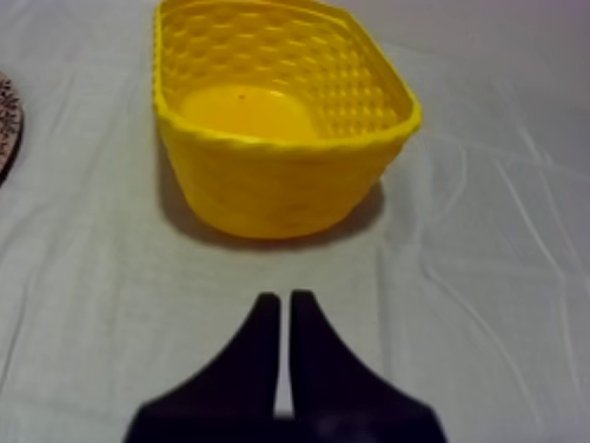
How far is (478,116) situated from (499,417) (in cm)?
36.7

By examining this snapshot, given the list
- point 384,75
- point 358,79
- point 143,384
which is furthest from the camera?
point 358,79

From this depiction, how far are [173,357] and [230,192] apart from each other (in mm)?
105

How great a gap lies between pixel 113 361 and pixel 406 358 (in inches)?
7.25

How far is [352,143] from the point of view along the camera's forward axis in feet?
0.830

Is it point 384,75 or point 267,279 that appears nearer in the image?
point 267,279

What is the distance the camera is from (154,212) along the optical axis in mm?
322

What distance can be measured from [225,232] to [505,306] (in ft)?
0.731

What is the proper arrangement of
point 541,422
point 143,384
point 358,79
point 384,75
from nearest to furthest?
point 143,384, point 541,422, point 384,75, point 358,79

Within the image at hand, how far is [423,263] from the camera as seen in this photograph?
1.119ft

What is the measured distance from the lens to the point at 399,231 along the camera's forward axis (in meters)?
0.358

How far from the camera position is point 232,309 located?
28.5 cm

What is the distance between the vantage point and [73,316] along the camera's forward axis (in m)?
0.256

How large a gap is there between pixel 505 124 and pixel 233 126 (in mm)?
337

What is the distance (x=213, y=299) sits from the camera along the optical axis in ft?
0.941

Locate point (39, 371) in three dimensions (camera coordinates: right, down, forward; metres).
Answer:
(-0.150, 0.088, 0.228)

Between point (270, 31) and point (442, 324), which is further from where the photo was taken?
point (270, 31)

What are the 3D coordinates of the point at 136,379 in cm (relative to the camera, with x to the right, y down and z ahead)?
(-9.2, 9.1, 24.1)

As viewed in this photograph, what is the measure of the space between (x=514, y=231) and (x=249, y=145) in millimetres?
277

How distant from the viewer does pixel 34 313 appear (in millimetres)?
250

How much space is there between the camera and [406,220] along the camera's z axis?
36.8 cm

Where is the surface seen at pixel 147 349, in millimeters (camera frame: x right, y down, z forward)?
(-88, 76, 255)
